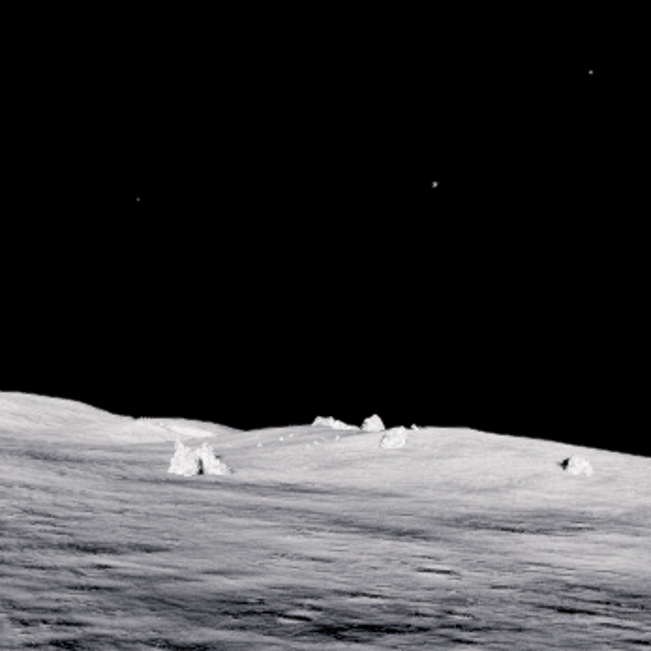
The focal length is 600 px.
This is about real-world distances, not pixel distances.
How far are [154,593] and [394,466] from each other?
55.4 metres

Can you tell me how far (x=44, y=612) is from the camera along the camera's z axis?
44.8 ft

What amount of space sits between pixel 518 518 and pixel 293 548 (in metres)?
23.9

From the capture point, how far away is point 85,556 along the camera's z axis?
20.6 metres

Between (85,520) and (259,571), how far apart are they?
41.2ft

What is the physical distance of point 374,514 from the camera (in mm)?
38874

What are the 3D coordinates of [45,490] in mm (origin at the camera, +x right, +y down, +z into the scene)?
(-16643, 10592, 39127)

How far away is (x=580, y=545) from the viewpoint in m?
30.8

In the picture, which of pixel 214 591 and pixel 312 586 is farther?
pixel 312 586

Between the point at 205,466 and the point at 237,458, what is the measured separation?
14725mm

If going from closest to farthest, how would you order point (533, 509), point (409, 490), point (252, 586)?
point (252, 586) → point (533, 509) → point (409, 490)

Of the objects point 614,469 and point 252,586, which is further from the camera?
point 614,469

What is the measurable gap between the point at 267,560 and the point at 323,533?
7897mm

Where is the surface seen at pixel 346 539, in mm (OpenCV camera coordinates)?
(1030, 10478, 27901)

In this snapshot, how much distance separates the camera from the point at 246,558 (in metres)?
22.0

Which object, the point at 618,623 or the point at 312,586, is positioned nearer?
the point at 618,623

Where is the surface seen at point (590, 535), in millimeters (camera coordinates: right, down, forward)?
(16933, 13743, 34939)

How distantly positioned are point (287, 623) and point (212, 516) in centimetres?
2033

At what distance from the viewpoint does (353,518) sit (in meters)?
36.1

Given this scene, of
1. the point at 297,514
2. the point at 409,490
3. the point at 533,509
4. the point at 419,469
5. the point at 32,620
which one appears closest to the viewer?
the point at 32,620

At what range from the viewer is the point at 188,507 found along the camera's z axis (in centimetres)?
3633

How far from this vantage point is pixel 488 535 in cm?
3219

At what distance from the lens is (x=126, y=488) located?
145 feet
